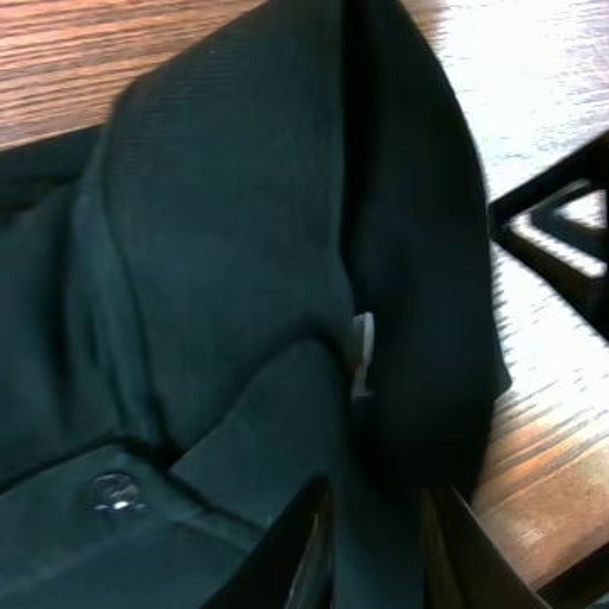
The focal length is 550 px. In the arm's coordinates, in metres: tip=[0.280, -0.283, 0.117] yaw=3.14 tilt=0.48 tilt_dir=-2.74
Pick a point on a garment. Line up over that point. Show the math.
Garment: pixel (109, 279)
Spot straight below the gripper: (234, 309)
Gap right in the picture ≈ -0.040 m
Gap up in the picture ≈ 0.021 m
Picture right, in the arm's axes = (cos(yaw), sin(yaw)) = (cos(3.14), sin(3.14)) = (-1.000, 0.002)
Picture up, in the arm's axes = (-sin(yaw), cos(yaw)) = (-0.002, -1.000)
Move = gap right × picture right + gap up × picture up = -0.040 × (-1.000, 0.002) + 0.021 × (-0.002, -1.000) = (0.040, -0.021) m
Goal = tip + move = (0.280, -0.283) + (0.040, -0.021) = (0.320, -0.304) m
Distance to move = √(0.040² + (-0.021)²) = 0.045 m
Lined up before moving (within 0.02 m)? 0.045 ≥ 0.02, so no
